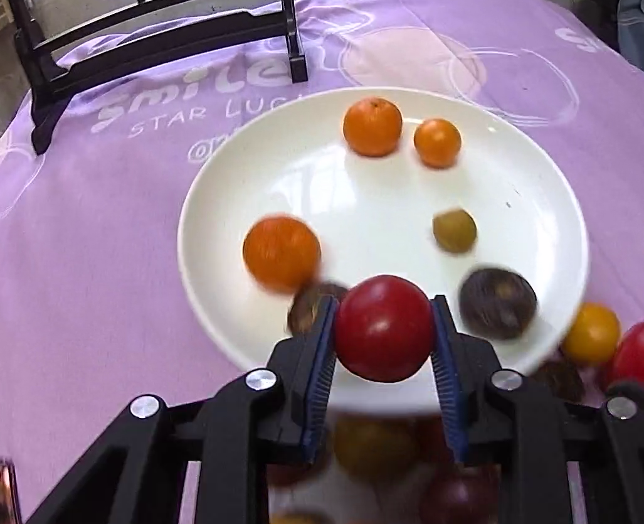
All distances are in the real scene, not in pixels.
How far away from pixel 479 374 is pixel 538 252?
0.174m

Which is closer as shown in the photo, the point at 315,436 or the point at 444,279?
the point at 315,436

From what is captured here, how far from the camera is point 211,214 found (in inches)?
9.79

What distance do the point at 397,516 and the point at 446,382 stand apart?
0.386 feet

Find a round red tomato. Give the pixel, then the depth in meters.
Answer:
(385, 327), 0.104 meters

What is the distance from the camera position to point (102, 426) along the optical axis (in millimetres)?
195

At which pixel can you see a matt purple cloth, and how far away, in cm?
(74,277), 25.8 cm

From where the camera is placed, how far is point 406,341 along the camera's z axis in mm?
104

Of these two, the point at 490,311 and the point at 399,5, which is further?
the point at 399,5

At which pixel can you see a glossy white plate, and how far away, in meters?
[545, 202], 0.231 meters

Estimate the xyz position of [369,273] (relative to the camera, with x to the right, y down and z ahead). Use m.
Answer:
(0.029, 0.007, 0.233)

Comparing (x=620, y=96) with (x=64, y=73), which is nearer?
(x=620, y=96)

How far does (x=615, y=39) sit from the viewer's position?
70.9 centimetres

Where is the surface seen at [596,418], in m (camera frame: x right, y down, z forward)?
(0.057, 0.037, 0.063)

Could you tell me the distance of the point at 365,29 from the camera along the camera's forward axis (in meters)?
0.412

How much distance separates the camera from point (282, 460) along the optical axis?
7.5 cm

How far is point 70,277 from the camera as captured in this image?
0.847 ft

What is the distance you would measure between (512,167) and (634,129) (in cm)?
17.9

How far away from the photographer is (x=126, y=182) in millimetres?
307

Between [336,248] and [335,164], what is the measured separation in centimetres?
7.7
